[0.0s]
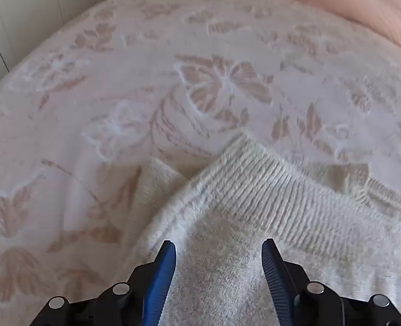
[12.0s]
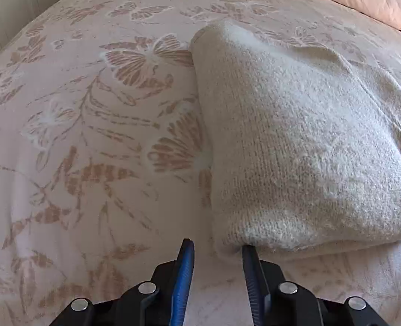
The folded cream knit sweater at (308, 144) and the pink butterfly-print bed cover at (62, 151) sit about 8.1 inches from each other.
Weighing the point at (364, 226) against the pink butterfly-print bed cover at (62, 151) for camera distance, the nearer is the point at (364, 226).
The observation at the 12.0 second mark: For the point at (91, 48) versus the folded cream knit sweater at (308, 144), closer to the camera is the folded cream knit sweater at (308, 144).
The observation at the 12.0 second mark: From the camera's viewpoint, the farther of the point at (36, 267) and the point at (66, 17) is the point at (66, 17).
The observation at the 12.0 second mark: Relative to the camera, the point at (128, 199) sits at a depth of 6.7 inches.
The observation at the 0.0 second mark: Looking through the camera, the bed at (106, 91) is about 10.3 inches away.
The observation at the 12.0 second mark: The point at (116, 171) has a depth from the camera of 7.2 inches.
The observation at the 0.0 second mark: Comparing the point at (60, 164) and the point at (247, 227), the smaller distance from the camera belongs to the point at (247, 227).
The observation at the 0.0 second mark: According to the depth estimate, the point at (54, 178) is 7.6 inches from the camera.
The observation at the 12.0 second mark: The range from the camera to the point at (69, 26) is 13.5 inches.
